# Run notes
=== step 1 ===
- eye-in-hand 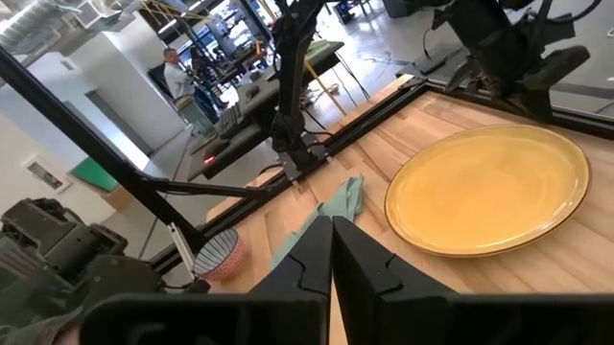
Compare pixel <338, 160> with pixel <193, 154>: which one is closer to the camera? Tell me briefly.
Depth-wise, of pixel <338, 160> and pixel <193, 154>, the nearer is pixel <338, 160>.
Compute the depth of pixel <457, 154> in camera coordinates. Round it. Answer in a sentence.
In this image, the depth of pixel <457, 154> is roughly 56 centimetres.
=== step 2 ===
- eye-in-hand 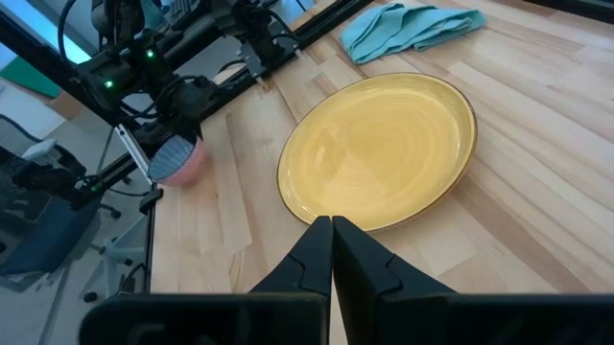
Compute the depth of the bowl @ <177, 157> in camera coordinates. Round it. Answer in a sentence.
From the viewpoint of this photo, the bowl @ <177, 157> is 59 centimetres away.
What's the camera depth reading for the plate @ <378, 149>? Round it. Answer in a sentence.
The distance from the camera to the plate @ <378, 149> is 42 centimetres.
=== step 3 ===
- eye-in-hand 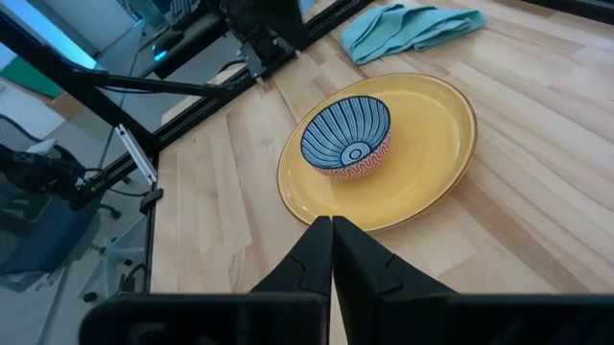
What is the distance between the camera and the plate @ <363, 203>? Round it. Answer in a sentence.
The image puts the plate @ <363, 203> at a depth of 38 centimetres.
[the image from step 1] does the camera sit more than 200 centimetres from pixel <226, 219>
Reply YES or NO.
NO
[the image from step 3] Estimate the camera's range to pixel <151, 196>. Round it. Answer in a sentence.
From the look of it, pixel <151, 196> is 63 centimetres from the camera.
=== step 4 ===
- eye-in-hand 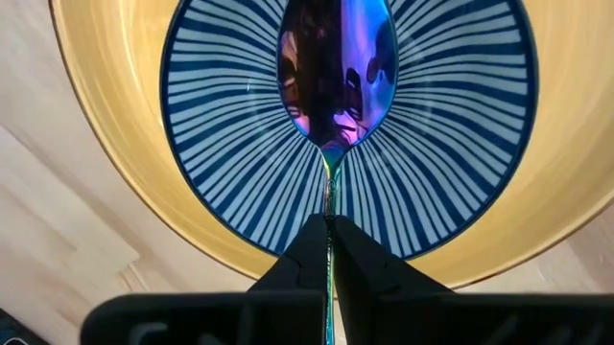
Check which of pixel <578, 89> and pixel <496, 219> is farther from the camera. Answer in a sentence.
Of pixel <578, 89> and pixel <496, 219>, the one sitting further away is pixel <496, 219>.
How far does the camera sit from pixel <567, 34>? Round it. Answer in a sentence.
Relative to the camera, pixel <567, 34> sits at a depth of 12 centimetres.
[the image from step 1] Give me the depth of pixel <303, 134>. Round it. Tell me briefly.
Pixel <303, 134> lies at roughly 86 centimetres from the camera.
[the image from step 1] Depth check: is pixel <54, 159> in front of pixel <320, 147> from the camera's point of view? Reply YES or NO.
NO
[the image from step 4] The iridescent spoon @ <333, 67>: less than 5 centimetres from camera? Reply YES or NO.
NO
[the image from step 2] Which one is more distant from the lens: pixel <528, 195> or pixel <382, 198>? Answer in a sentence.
Depth comparison of pixel <528, 195> and pixel <382, 198>: the farther is pixel <382, 198>.
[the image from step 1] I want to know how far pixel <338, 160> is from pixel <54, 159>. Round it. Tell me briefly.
Going straight from pixel <338, 160> to pixel <54, 159> covers 504 centimetres.
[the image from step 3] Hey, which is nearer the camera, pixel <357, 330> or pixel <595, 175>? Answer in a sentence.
Looking at pixel <357, 330> and pixel <595, 175>, what sits nearer the lens is pixel <357, 330>.
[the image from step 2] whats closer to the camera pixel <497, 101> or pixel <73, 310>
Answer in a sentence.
Between pixel <497, 101> and pixel <73, 310>, the one that comes first in depth is pixel <497, 101>.
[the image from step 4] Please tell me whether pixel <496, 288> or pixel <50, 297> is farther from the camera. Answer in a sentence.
From the camera's viewpoint, the farther of pixel <496, 288> and pixel <50, 297> is pixel <50, 297>.
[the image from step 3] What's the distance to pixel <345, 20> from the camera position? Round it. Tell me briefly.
Along the camera's viewing axis, pixel <345, 20> is 70 centimetres out.
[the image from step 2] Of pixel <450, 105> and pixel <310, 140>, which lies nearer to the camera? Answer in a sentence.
Weighing pixel <450, 105> against pixel <310, 140> for camera distance, the nearer is pixel <450, 105>.
